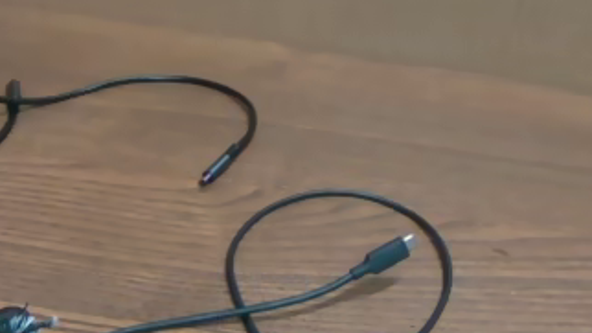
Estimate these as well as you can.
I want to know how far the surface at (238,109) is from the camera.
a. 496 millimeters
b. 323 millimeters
a.

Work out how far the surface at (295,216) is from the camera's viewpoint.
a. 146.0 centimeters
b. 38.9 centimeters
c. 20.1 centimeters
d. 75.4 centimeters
b.

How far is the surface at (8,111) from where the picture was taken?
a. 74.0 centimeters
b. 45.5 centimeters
b.

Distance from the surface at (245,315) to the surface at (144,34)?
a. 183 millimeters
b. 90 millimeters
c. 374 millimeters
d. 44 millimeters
c.

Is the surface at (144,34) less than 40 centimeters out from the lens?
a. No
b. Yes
a.

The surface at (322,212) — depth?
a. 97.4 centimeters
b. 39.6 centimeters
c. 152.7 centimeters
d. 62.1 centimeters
b.

